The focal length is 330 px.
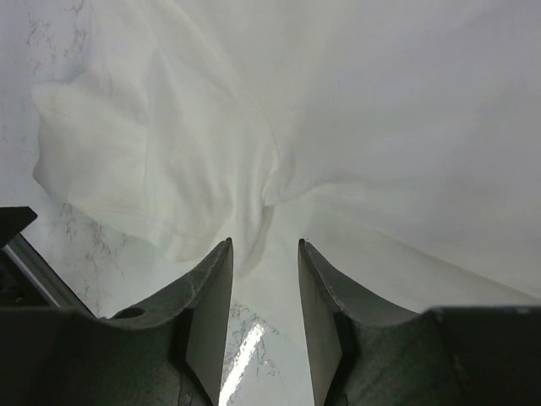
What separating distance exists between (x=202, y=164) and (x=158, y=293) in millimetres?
141

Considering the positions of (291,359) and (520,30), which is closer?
(520,30)

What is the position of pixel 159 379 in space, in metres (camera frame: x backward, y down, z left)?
(-0.058, 0.031, 0.019)

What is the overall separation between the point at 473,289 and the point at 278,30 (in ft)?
0.565

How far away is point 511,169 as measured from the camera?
5.66 inches

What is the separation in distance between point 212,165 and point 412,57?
131 mm

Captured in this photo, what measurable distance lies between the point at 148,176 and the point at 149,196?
0.018 m

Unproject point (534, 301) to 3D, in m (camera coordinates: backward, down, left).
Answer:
(-0.145, 0.043, -0.118)

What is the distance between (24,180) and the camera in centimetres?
34.9

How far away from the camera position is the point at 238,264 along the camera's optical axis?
221 millimetres

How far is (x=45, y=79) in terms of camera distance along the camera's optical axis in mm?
311

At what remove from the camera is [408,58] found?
0.522 feet

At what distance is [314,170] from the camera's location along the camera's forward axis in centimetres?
18.7

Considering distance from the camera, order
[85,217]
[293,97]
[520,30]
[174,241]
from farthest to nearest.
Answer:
[85,217]
[174,241]
[293,97]
[520,30]

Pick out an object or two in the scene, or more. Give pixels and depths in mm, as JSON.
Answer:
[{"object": "cloth", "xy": [254, 228], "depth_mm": 211}]

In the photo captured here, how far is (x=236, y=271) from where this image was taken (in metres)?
0.224

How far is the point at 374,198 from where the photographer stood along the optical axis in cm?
17.4

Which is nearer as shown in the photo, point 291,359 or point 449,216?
point 449,216
